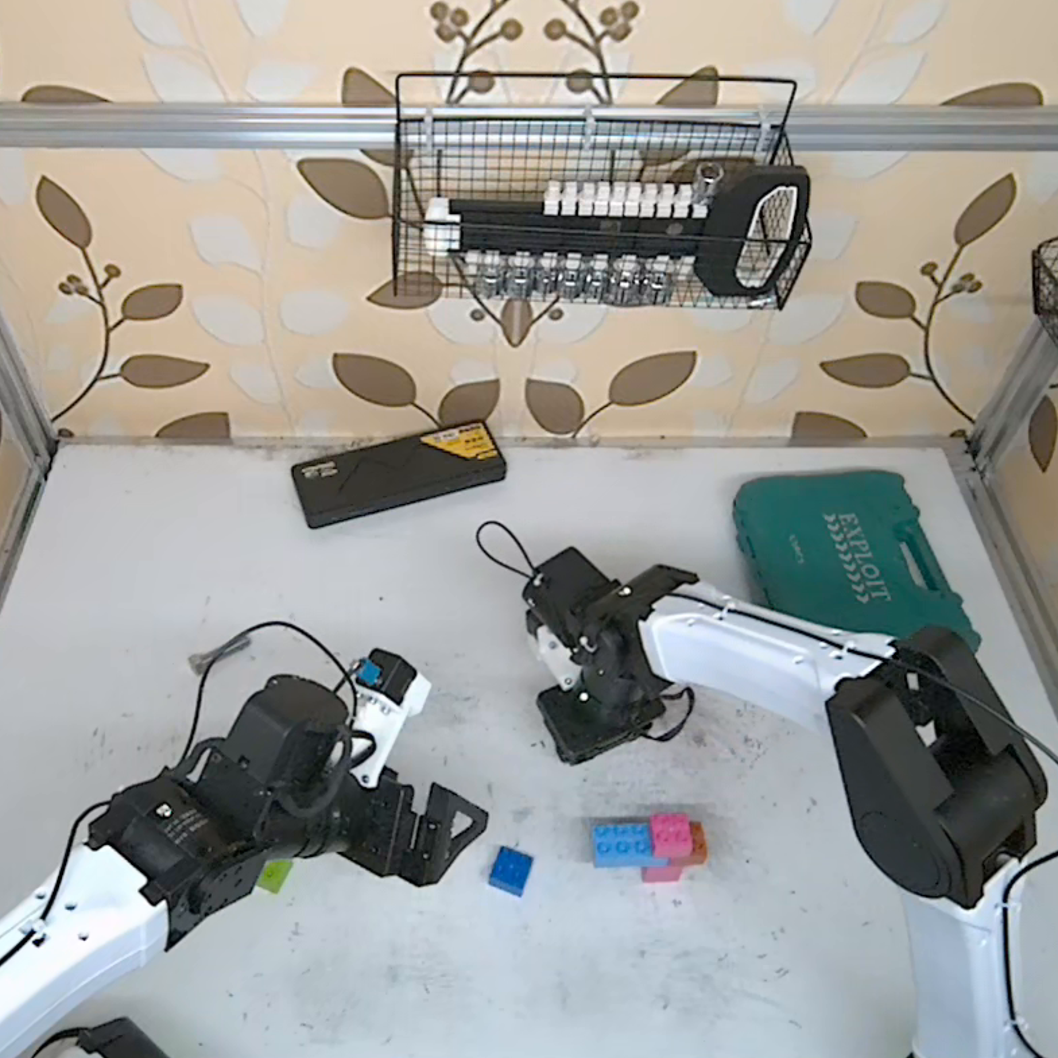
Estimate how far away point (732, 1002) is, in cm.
82.7
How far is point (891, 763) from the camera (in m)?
0.531
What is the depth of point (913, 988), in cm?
63.6
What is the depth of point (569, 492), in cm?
117.5
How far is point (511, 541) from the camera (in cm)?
82.7
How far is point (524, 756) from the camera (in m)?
0.972
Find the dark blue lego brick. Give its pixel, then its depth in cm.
(511, 868), 88.0 cm
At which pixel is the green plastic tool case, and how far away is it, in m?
(853, 549), 1.058 m
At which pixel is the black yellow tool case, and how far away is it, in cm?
(368, 479), 117.0 cm
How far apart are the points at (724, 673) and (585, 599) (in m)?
0.171
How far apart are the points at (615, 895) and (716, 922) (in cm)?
8.9
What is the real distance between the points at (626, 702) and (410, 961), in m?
0.288
